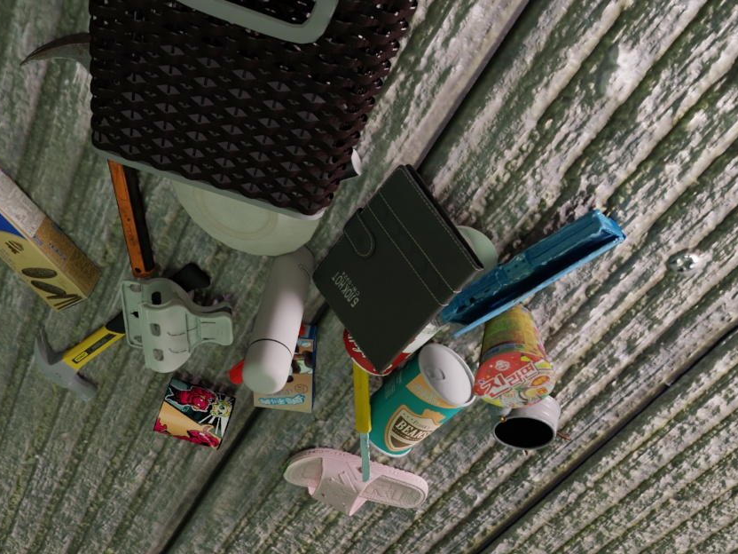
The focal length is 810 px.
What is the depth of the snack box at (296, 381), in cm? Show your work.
Opposite edges: (304, 323), (304, 413)
Physical size across the line of sight ≈ 12.7 cm
Apparent size = 413 − 323 = 90 px
Distance = focal length × physical size / apparent size = 810 × 12.7 / 90 = 114.3 cm
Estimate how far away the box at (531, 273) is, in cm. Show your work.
Opposite edges: (439, 323), (614, 220)
Physical size across the line of sight ≈ 24.7 cm
Apparent size = √((614 − 439)² + (323 − 220)²) = 203 px
Distance = focal length × physical size / apparent size = 810 × 24.7 / 203 = 98.6 cm
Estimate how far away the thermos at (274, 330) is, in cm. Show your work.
Opposite edges: (293, 251), (260, 394)
Physical size across the line of sight ≈ 17.4 cm
Apparent size = √((293 − 260)² + (394 − 251)²) = 147 px
Distance = focal length × physical size / apparent size = 810 × 17.4 / 147 = 95.9 cm
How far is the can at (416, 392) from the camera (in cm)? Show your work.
Opposite edges: (369, 438), (466, 363)
Physical size across the line of sight ≈ 17.2 cm
Apparent size = √((466 − 369)² + (438 − 363)²) = 123 px
Distance = focal length × physical size / apparent size = 810 × 17.2 / 123 = 113.3 cm
